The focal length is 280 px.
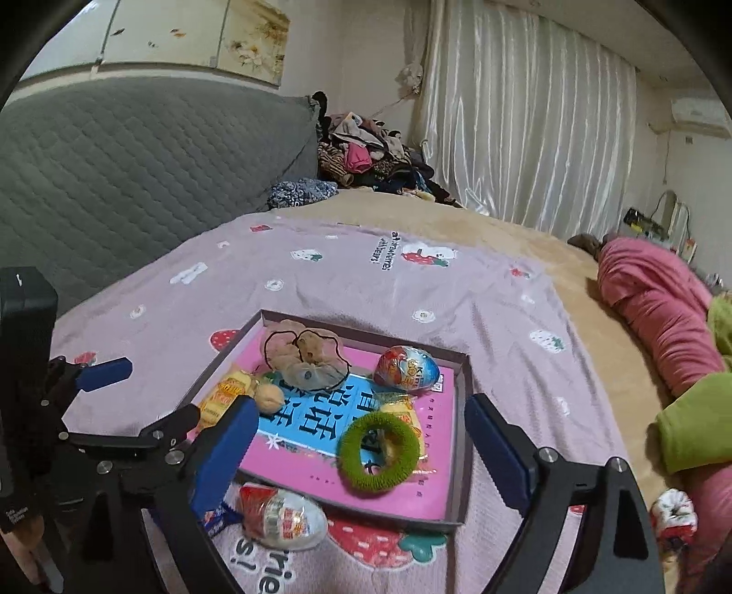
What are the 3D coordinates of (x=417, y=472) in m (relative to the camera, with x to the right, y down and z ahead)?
(0.055, 0.154, 0.250)

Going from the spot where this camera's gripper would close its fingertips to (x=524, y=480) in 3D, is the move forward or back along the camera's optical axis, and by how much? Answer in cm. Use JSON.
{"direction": "back", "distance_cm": 6.6}

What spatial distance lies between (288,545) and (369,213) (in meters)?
1.070

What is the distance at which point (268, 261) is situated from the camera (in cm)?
58.4

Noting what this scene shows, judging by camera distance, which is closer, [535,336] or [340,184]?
[535,336]

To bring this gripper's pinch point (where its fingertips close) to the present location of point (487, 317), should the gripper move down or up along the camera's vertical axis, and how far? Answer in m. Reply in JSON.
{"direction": "up", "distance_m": 0.040}

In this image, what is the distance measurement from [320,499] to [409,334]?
275 mm

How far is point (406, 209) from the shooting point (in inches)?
46.03

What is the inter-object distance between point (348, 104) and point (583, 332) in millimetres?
2636

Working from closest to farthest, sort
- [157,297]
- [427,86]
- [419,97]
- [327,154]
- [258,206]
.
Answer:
1. [157,297]
2. [258,206]
3. [327,154]
4. [427,86]
5. [419,97]

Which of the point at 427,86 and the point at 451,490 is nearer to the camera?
the point at 451,490

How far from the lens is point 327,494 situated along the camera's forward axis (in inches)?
8.84

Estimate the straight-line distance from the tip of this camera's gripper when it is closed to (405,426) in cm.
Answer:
13.5

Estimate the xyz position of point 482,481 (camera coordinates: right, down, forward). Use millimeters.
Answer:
(124, 168, 237)

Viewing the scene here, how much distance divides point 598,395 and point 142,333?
0.753 meters

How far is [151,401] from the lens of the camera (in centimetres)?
27.0

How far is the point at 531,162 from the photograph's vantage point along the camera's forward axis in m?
1.864

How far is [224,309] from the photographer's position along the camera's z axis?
0.440 m

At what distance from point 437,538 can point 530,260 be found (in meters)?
0.856

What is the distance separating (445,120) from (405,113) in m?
0.395

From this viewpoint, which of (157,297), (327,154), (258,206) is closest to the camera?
(157,297)

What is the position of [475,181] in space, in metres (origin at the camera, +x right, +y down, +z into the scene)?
(0.953, -1.177, 2.048)

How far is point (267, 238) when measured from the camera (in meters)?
0.690

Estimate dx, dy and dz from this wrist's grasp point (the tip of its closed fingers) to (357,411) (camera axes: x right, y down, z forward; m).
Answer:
(-0.008, 0.069, 0.181)

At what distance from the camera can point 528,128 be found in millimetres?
1701

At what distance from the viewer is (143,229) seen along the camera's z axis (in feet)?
1.871

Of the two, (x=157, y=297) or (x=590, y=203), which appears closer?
(x=157, y=297)
